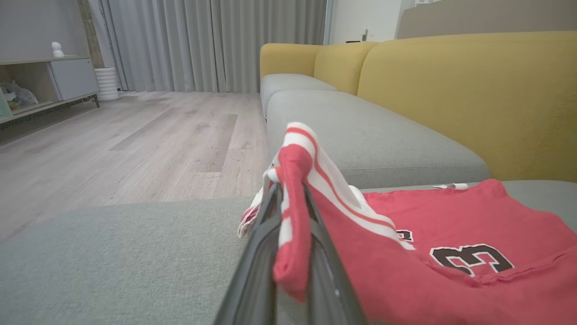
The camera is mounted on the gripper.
Is distance camera to the spot at pixel <479, 307> smaller than 2 inches? Reply YES or NO.
NO.

Please determine whether the wooden floor near <135, 135> is closer to the camera than the jersey near <450, 235>. Reply YES or NO.
NO.

How far off is the yellow backrest near <473, 90> from whoever took this picture? Reply in plain English.
Roughly 26.5 inches.

Kindly provide the distance between the yellow backrest near <473, 90> and the wooden floor near <135, 135>. Reply in plain English.
It comes to 74.5 inches.

